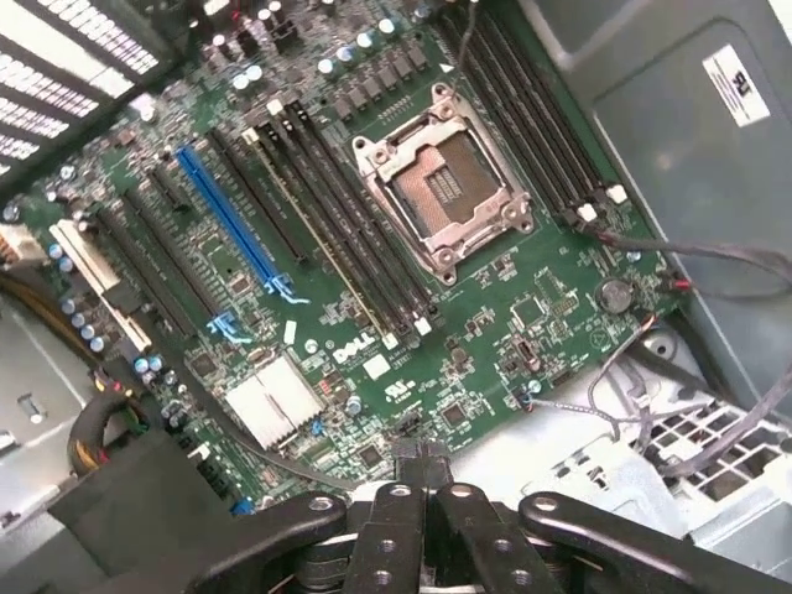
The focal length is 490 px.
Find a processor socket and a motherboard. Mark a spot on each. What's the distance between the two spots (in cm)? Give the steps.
Processor socket: pixel (438, 176), depth ≈ 28.8 cm
Motherboard: pixel (331, 219), depth ≈ 28.6 cm
Offset in the image plane ≈ 6.8 cm
Depth offset = 28.8 - 28.6 = 0.2 cm
Total distance = √(offset in the image plane² + depth offset²) = √(6.8² + 0.2²) = 6.8 cm
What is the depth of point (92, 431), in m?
0.23
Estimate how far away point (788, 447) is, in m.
0.24
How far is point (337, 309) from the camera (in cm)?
29.7
